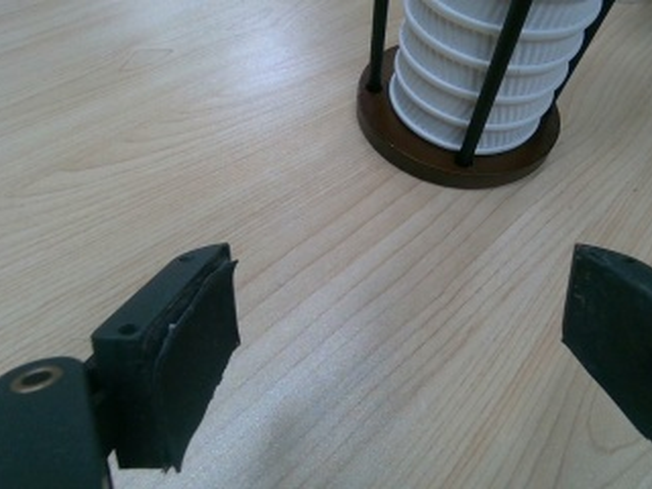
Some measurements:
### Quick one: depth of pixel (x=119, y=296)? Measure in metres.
0.176 m.

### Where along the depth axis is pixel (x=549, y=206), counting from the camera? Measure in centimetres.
20.6 cm.

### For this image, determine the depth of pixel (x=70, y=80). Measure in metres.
0.245 m.

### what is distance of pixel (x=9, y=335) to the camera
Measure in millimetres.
167 mm.

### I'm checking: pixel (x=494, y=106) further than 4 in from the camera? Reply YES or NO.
YES.

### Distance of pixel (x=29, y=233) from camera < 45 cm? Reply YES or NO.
YES.

